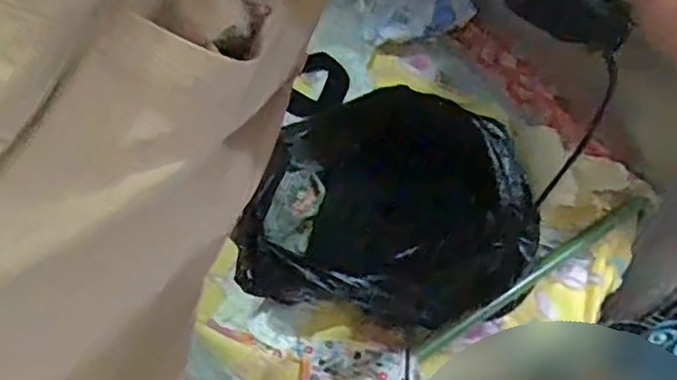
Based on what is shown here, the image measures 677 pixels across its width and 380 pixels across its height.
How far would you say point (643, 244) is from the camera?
1.030 metres

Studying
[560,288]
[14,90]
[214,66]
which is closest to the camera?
[14,90]

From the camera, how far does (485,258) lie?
2.724 feet

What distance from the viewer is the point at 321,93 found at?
1.163 m

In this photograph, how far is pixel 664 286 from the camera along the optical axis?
104.0cm

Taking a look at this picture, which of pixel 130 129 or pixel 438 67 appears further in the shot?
pixel 438 67

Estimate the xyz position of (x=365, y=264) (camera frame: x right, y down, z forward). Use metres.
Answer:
(0.037, 0.100, 0.881)

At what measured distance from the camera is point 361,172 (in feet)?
2.746

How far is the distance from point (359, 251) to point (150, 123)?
0.574 m

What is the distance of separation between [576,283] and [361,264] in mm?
321

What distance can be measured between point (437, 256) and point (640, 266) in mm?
404

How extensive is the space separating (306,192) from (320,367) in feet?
0.740

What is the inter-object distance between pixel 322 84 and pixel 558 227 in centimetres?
46.5

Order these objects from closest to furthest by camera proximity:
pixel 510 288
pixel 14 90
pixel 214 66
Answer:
pixel 14 90, pixel 214 66, pixel 510 288

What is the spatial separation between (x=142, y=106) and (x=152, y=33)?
0.038m

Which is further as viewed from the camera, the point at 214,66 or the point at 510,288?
the point at 510,288

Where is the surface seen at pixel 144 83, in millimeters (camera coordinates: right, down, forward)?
(-95, -52, 321)

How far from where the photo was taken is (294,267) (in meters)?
0.808

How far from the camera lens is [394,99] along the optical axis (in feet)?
2.603

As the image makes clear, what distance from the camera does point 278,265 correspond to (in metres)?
0.790

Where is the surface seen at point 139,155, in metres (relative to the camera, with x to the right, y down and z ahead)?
(-0.102, -0.018, 0.335)

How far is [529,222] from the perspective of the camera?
2.549ft

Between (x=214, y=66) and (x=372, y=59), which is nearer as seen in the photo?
(x=214, y=66)
